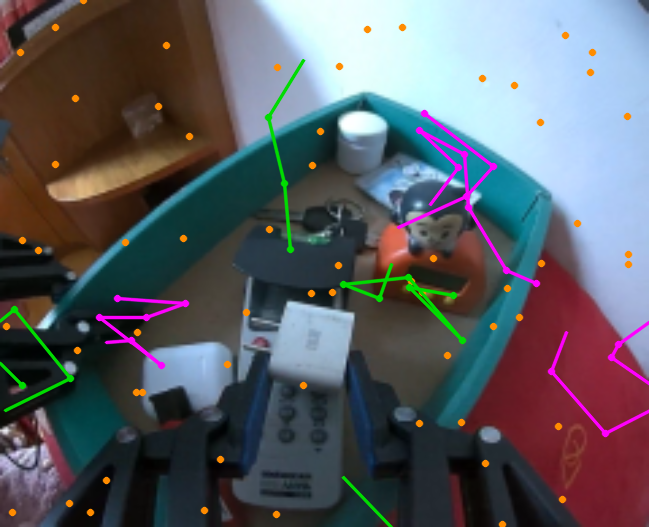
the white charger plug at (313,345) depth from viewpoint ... 11.7 centimeters
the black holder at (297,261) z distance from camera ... 14.3 centimeters
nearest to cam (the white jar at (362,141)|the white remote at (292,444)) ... The white remote
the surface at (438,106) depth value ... 21.0 centimeters
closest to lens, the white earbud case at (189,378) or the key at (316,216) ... The white earbud case
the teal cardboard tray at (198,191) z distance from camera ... 15.8 centimeters
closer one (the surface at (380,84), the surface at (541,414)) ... The surface at (541,414)
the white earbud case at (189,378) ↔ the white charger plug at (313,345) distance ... 6.6 centimeters
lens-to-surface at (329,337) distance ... 12.0 centimeters
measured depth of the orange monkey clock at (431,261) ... 14.0 centimeters
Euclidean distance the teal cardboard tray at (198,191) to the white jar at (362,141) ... 12.7 centimeters
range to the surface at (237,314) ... 16.5 centimeters
